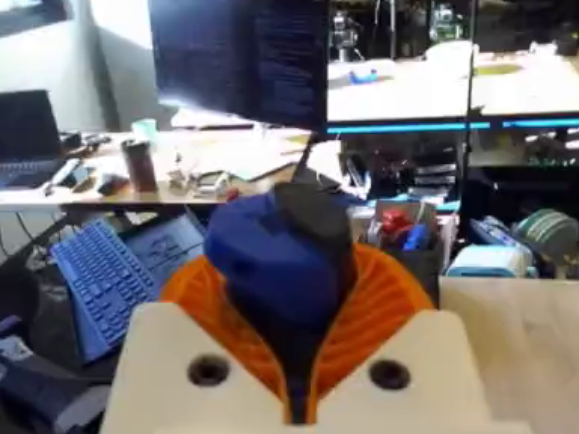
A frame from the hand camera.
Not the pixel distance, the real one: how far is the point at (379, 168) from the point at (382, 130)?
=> 0.88m
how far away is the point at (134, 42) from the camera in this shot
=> 3.61m
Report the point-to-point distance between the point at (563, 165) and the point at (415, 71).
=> 0.92m
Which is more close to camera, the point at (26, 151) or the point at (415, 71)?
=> the point at (26, 151)
